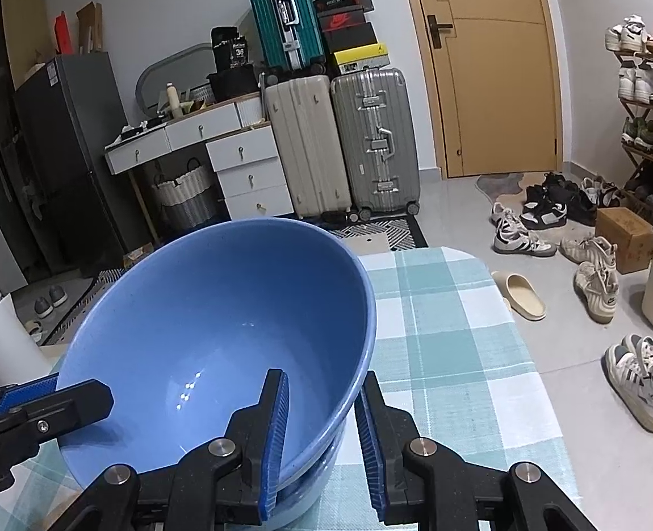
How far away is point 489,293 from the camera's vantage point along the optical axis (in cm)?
45.0

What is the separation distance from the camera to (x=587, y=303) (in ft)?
3.369

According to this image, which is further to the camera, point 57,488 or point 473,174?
point 473,174

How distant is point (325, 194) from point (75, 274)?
6.998ft

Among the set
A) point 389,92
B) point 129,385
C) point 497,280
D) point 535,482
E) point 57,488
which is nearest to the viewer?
point 535,482

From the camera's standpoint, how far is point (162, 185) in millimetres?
1915

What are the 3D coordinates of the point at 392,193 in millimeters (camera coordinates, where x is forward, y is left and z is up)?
(1903, -369, 404)

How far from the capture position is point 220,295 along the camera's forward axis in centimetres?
23.6

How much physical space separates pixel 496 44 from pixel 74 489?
9.254ft

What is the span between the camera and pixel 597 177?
5.399 feet

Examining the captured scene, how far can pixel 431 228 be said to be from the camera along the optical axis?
1.778m

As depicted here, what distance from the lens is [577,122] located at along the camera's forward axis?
1.936 m

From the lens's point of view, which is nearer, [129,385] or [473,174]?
[129,385]

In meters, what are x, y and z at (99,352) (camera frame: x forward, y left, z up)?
(0.180, 0.143, -0.051)

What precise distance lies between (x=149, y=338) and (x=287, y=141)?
5.688ft

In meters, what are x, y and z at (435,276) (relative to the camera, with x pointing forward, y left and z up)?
(0.511, -0.165, -0.014)

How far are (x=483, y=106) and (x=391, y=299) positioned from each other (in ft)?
7.382

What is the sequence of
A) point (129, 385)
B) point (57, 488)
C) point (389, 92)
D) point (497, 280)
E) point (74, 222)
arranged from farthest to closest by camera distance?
point (74, 222) → point (389, 92) → point (497, 280) → point (57, 488) → point (129, 385)

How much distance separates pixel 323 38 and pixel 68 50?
1.916 meters

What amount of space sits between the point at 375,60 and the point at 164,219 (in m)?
1.690

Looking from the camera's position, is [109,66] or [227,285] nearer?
[227,285]

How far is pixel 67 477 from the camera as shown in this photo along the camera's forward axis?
28.8 cm

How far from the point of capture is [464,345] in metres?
0.380
